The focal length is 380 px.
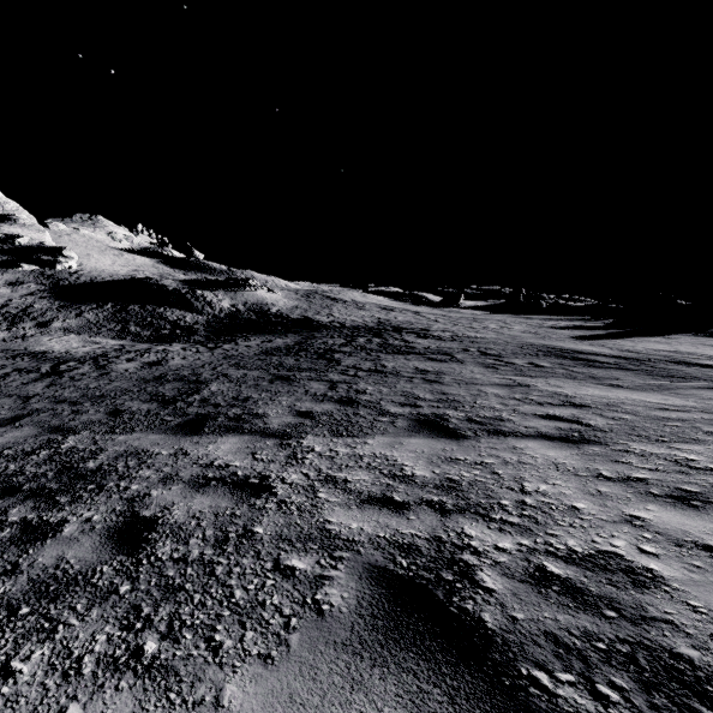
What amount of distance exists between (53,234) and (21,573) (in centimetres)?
8390

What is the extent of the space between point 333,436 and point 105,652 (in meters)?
4.07

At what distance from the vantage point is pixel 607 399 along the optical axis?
289 inches

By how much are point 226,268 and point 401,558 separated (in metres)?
79.7

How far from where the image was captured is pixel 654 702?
1405 millimetres

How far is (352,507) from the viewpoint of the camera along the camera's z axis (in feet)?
10.5

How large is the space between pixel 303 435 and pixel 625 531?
4206 mm

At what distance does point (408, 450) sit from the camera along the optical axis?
15.8 ft

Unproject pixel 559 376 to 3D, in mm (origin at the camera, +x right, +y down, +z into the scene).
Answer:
(5730, 570, 10993)

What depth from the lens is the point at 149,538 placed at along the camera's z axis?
9.43ft

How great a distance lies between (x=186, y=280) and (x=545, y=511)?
52.3m

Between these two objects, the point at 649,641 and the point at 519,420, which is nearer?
the point at 649,641

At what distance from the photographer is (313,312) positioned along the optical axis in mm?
37872

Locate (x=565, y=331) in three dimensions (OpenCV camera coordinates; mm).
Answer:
(15191, -1759, 28341)

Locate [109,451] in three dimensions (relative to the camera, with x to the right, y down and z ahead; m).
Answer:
(-3.55, 1.38, 5.42)

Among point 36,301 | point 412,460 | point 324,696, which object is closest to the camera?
point 324,696

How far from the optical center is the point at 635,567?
2231 mm

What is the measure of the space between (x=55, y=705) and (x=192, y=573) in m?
0.90

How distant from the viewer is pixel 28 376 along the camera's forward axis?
1224 centimetres

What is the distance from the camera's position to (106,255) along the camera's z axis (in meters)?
63.5

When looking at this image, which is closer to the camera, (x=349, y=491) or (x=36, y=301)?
(x=349, y=491)

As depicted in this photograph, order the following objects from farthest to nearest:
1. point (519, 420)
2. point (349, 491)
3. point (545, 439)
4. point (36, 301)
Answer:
point (36, 301)
point (519, 420)
point (545, 439)
point (349, 491)

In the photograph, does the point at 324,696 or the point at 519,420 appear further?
the point at 519,420
